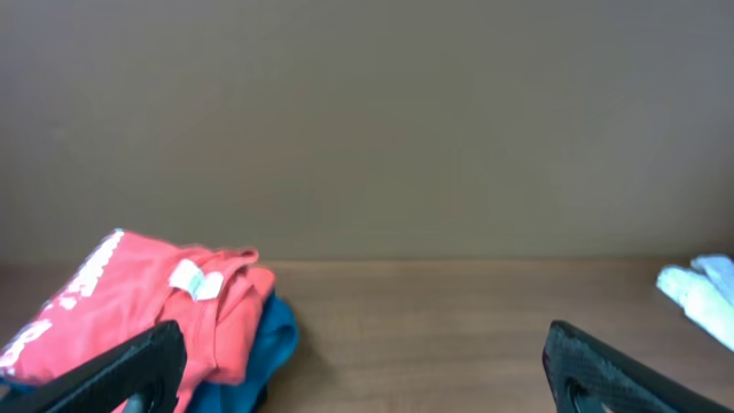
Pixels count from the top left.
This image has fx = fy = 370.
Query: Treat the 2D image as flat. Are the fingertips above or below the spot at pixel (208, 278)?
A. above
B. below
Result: B.
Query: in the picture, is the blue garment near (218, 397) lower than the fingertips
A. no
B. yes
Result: B.
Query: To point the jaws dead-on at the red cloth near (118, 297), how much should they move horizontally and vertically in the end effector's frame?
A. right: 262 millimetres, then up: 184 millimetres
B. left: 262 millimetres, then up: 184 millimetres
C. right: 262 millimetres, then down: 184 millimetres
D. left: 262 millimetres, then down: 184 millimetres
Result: D.
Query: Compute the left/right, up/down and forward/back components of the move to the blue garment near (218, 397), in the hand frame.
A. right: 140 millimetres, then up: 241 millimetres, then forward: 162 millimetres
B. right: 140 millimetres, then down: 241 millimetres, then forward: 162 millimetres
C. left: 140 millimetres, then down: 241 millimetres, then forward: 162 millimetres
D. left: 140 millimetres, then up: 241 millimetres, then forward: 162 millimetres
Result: C.
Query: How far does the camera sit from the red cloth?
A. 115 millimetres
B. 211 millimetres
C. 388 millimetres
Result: C.
